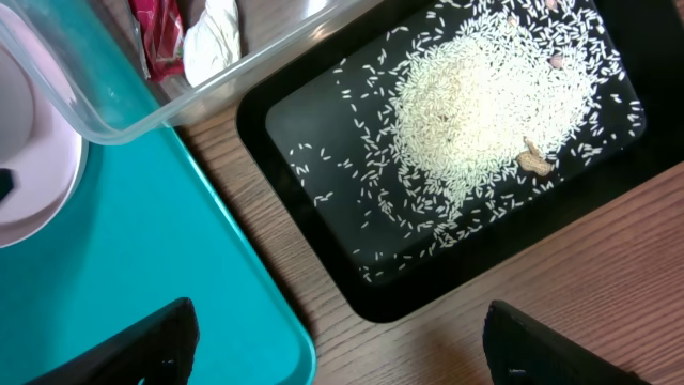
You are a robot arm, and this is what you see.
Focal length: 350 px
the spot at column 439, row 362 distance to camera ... 29cm
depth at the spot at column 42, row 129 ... 25cm
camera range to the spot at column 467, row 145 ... 26cm
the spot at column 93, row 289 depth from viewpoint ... 28cm
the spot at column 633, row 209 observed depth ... 27cm
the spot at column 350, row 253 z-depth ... 28cm
